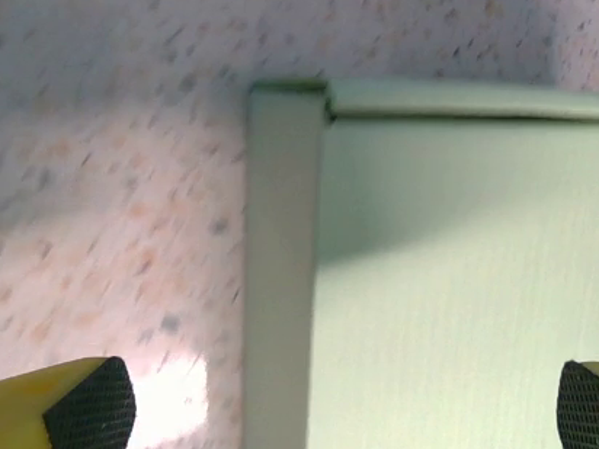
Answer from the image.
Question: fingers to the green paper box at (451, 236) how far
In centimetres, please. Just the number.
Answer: 4.2

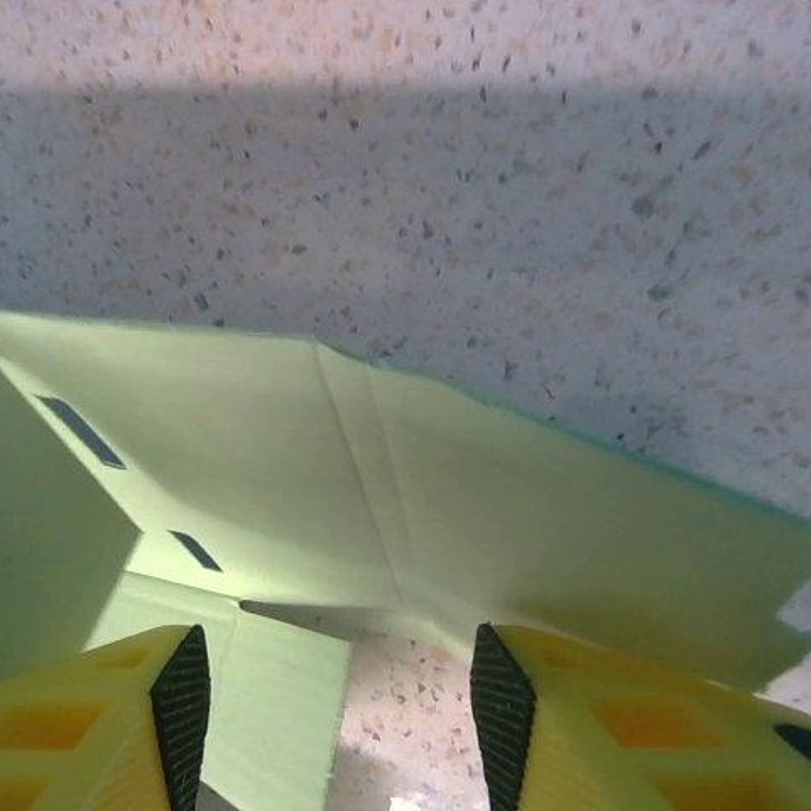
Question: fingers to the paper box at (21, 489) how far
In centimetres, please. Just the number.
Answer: 4.9

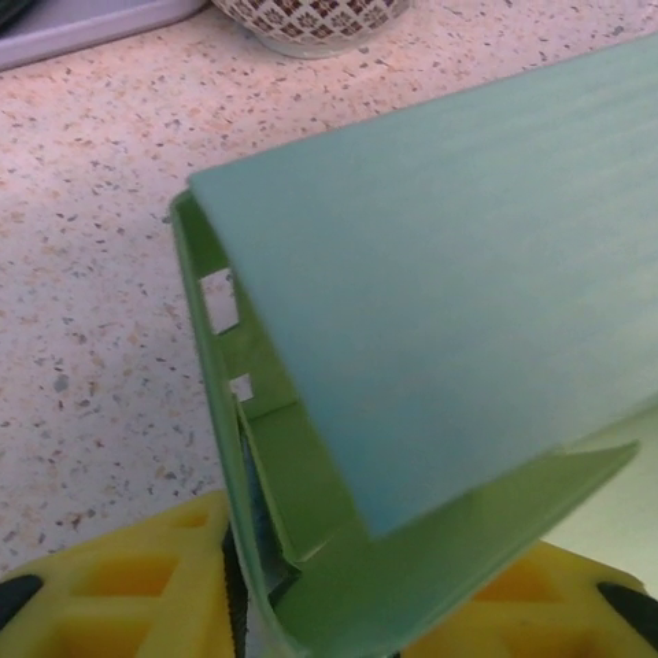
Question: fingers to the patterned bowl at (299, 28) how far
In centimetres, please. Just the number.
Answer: 16.1

